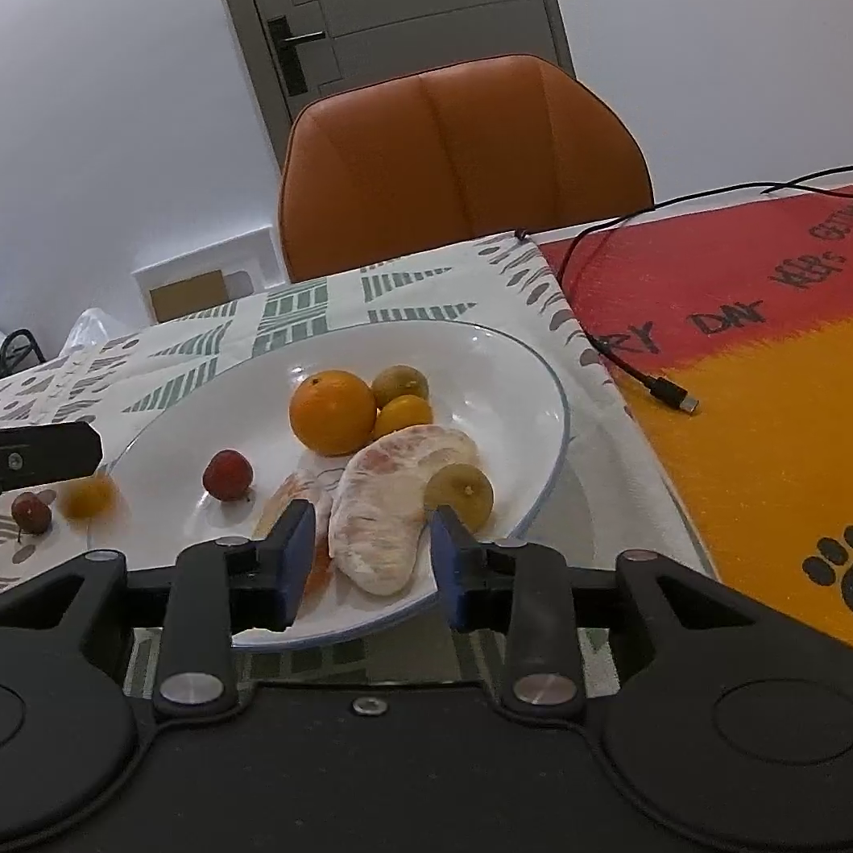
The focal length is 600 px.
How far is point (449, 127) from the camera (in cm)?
75.0
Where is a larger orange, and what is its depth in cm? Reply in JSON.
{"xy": [333, 408], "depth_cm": 27.6}
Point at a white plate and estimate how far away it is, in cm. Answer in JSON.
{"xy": [489, 387], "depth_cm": 26.9}
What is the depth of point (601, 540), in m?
0.200
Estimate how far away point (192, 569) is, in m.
0.085
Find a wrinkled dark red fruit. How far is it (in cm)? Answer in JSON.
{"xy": [32, 514], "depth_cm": 29.7}
